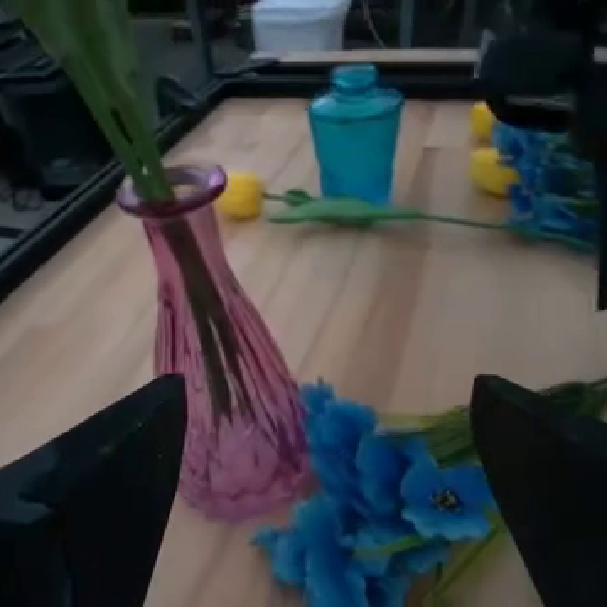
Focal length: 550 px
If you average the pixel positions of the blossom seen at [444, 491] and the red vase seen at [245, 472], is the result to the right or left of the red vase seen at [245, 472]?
right
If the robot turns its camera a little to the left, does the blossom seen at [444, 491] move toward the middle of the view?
no
